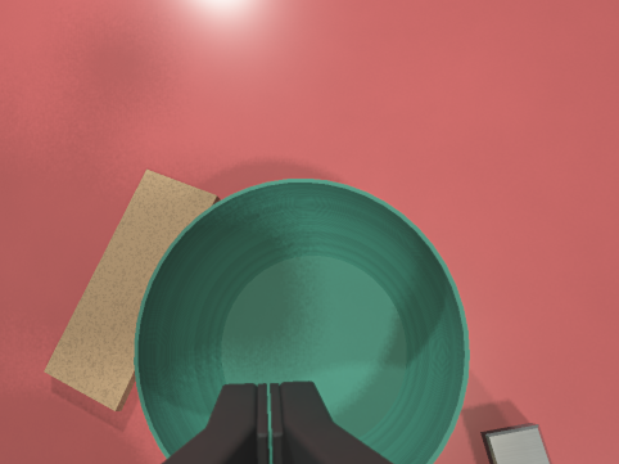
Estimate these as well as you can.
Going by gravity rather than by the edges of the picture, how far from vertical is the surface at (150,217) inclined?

90 degrees

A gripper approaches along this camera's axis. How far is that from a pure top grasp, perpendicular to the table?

18 degrees

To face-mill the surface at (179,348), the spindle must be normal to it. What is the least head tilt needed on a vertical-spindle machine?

65 degrees

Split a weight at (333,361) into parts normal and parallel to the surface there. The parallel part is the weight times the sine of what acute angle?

0 degrees

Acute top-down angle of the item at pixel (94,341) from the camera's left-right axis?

67 degrees

